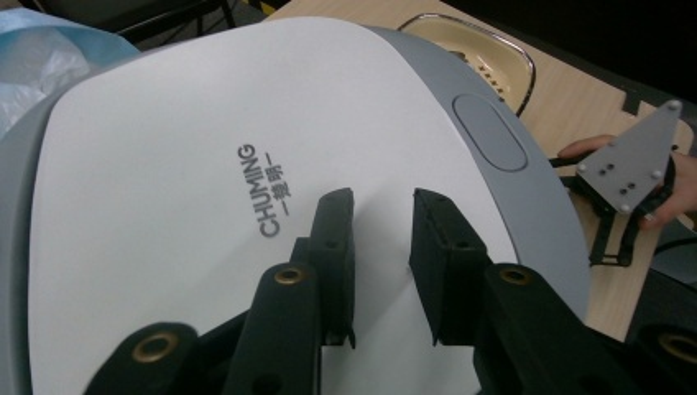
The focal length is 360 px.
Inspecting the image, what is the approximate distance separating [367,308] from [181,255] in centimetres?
4.9

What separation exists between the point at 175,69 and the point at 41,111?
0.05m

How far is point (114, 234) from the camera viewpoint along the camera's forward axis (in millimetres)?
91

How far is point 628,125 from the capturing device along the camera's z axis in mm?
483

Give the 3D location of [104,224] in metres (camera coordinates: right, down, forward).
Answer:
(-0.063, 0.007, 0.092)

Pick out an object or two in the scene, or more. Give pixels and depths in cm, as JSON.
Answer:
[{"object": "white lid", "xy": [165, 165], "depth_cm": 10.0}]

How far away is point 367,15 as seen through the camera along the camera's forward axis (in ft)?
1.83

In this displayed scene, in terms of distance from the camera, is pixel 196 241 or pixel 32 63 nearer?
pixel 196 241

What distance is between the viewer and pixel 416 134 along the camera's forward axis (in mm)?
121

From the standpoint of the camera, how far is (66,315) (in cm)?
8.7

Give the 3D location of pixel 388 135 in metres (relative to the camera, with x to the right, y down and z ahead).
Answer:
(0.013, -0.019, 0.113)

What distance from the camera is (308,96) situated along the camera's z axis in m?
0.12

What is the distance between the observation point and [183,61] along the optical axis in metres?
0.12

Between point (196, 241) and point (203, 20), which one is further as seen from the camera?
point (203, 20)

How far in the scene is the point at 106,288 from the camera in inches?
3.39

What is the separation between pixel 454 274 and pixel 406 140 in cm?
5.5

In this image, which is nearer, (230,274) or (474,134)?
(230,274)

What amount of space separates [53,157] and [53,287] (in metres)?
0.04
